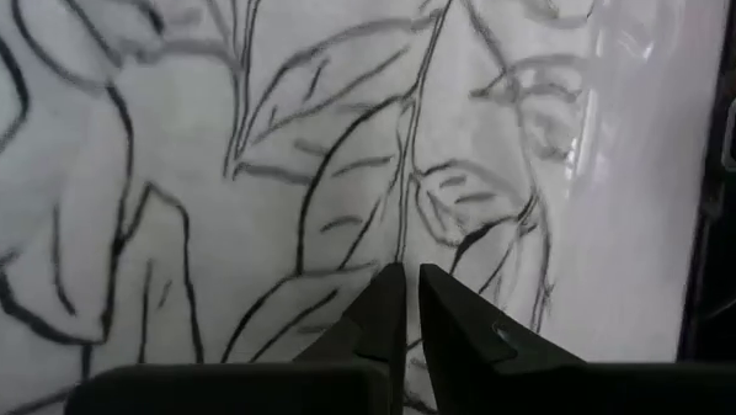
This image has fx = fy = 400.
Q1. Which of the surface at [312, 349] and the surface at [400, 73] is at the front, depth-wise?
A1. the surface at [312, 349]

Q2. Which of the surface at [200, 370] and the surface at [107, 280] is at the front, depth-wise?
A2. the surface at [200, 370]

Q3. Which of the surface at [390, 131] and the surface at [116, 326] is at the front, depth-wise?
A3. the surface at [116, 326]

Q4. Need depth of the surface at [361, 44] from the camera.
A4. ~10.1 cm

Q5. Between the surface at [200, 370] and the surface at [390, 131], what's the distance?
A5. ~8.1 cm

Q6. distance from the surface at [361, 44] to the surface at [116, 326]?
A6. ~8.3 cm

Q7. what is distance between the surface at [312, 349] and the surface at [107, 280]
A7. ~4.5 cm

